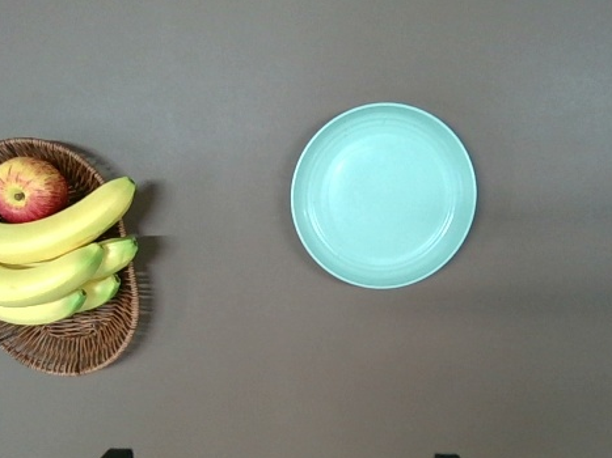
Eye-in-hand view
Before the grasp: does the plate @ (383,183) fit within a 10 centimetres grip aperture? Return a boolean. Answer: False
